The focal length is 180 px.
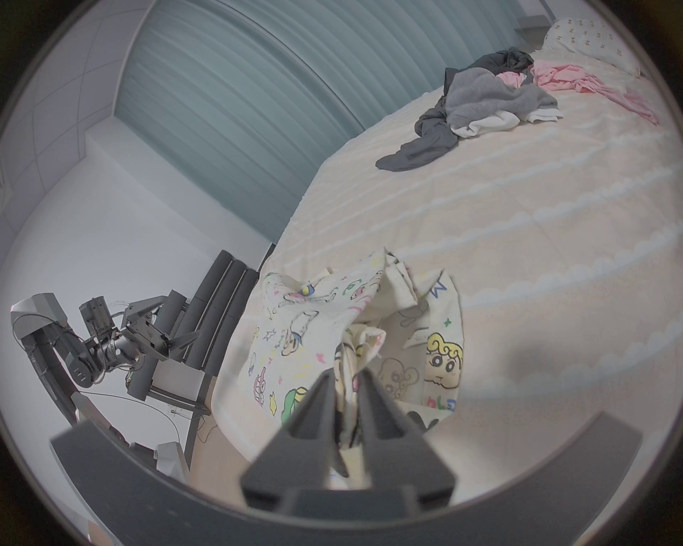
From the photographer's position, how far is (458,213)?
0.661ft

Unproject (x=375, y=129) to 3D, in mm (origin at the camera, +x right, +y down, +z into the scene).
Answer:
(185, -776, 828)

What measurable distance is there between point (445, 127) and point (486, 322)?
1.231ft

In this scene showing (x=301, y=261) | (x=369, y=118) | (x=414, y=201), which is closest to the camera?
(x=414, y=201)

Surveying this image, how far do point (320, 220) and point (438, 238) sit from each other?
363 mm

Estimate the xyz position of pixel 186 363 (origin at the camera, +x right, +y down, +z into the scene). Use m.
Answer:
(-1.312, 0.763, 1.184)

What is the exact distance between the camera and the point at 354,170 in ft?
1.911

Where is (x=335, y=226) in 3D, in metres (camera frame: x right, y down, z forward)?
(-0.013, -0.108, 0.417)

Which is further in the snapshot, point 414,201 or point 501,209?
point 414,201

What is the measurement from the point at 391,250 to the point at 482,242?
4.59 inches

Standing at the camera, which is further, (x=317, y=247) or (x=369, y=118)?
(x=369, y=118)

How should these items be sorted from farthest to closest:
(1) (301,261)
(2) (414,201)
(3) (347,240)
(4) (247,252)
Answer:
(4) (247,252)
(1) (301,261)
(3) (347,240)
(2) (414,201)

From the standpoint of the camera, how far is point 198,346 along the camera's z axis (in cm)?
131.4

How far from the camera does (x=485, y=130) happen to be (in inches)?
8.92

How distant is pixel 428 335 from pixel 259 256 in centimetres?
228.3

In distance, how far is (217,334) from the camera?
1.513 metres

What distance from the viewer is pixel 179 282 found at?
148.0 cm

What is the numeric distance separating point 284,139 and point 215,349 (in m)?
1.958

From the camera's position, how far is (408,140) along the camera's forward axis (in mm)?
424

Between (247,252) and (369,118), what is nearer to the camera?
(369,118)

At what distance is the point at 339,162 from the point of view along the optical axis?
2.681ft

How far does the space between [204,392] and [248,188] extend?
219.8cm

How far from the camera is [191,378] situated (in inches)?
54.04
